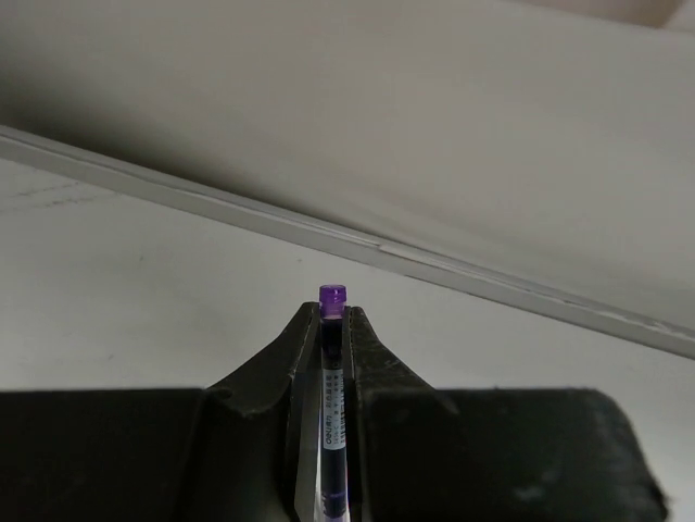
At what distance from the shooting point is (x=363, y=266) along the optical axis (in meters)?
0.46

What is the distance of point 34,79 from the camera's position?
40.1cm

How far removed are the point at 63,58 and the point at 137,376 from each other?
0.28 m

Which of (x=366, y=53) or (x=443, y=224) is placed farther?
(x=443, y=224)

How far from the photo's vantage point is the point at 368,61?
0.30 metres

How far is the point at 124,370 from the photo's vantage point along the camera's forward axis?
13.69 inches

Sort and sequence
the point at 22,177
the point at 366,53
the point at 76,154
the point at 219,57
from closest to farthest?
the point at 366,53 < the point at 219,57 < the point at 22,177 < the point at 76,154

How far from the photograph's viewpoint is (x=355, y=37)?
0.936ft

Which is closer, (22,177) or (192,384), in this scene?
(192,384)

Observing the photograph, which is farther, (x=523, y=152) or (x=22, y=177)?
(x=22, y=177)

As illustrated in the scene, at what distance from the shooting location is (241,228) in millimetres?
438

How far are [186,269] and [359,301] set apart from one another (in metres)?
0.17

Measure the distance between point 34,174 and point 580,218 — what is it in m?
0.52

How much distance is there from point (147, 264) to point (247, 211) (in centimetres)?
11.6

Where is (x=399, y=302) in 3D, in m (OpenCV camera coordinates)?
(0.051, 0.038, 0.448)

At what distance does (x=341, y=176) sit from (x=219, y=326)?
0.606 ft

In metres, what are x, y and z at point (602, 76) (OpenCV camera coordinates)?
(0.164, -0.124, 0.274)

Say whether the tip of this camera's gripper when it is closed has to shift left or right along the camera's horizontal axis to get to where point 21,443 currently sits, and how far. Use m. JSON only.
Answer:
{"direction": "left", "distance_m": 0.019}

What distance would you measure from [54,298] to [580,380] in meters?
0.53

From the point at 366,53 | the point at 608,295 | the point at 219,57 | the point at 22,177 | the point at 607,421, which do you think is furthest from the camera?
the point at 608,295

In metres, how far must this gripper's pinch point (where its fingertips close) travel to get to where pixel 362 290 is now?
0.29

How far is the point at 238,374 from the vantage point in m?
0.09

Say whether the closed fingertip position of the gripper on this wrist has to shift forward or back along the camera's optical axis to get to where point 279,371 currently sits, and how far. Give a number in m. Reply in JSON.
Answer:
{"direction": "back", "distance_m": 0.062}

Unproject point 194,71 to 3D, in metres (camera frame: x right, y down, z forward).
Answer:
(-0.128, -0.161, 0.346)

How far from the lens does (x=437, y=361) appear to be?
0.43 meters

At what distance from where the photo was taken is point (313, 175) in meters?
0.43

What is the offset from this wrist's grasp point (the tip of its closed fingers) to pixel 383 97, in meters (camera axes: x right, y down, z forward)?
(0.031, -0.146, 0.175)
